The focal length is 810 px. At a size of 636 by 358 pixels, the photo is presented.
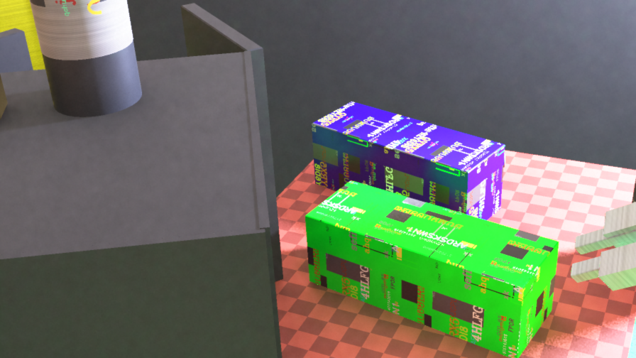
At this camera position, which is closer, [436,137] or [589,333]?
[589,333]

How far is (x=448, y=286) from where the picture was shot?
2.134ft

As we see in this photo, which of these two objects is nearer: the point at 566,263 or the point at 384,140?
the point at 566,263

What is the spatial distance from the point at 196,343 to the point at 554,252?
0.338m

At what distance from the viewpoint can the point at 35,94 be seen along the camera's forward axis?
0.579 metres

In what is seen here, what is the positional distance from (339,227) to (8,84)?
286 millimetres

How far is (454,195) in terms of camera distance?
78.2 cm

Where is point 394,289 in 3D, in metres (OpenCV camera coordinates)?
(0.064, 0.093, 0.688)

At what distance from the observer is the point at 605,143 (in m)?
1.201

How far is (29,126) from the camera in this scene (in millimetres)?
530

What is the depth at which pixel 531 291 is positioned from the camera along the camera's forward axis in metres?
0.628

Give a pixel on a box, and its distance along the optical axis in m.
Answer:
[434,266], 0.650 m

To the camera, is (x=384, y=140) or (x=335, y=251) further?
(x=384, y=140)

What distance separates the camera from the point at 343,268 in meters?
0.714

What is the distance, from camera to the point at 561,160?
92.5 centimetres

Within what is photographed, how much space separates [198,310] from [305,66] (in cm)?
79.5

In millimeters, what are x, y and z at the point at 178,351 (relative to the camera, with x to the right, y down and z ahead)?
(-74, 92, 435)

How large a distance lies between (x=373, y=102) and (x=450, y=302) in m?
0.584
